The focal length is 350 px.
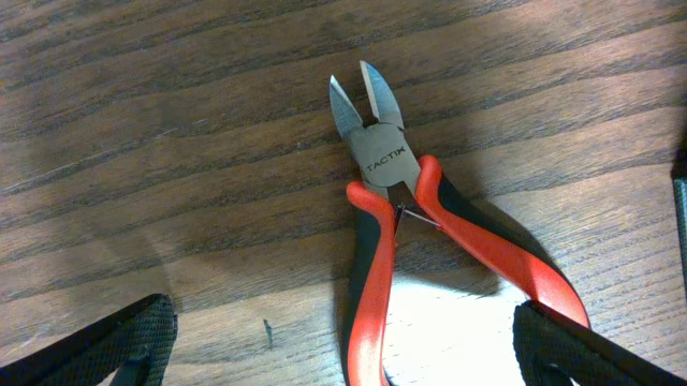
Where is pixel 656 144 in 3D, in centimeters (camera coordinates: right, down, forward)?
(8.6, -1.4, 9.6)

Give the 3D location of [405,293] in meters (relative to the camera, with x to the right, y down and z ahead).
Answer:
(0.018, 0.030, 0.104)

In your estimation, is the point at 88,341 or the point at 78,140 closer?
the point at 88,341

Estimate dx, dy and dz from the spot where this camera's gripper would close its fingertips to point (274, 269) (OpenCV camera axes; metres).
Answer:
(-0.020, -0.012, 0.006)

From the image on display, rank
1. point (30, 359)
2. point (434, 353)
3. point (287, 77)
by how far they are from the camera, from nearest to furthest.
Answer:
point (30, 359) → point (287, 77) → point (434, 353)

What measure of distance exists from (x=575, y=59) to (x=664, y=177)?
0.146ft

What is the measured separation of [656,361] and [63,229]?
0.618ft

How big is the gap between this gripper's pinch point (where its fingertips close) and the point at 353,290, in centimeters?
0.8

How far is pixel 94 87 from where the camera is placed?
0.087m

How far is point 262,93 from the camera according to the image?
8.9 cm

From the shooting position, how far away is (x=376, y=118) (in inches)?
3.60

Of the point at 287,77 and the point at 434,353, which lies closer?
the point at 287,77

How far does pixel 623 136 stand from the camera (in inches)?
3.75

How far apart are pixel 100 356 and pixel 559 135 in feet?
0.394

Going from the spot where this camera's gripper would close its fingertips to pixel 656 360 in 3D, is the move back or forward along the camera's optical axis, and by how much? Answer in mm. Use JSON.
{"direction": "forward", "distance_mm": 19}

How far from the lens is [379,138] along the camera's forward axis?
0.090m

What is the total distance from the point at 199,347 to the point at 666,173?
14.7cm

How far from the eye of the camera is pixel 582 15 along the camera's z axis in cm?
8.7

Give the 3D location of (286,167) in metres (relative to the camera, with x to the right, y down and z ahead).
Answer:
(-0.016, -0.007, 0.094)

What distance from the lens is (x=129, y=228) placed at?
0.097m

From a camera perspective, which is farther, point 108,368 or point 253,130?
point 253,130

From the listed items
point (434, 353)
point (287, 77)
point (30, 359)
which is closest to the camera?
point (30, 359)

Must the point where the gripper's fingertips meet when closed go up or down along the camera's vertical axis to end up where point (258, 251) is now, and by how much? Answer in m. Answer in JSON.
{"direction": "up", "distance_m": 0.017}

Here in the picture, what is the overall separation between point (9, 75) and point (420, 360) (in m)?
0.138

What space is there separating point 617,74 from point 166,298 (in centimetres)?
13.4

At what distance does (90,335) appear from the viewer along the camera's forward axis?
0.225 ft

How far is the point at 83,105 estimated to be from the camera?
3.48 inches
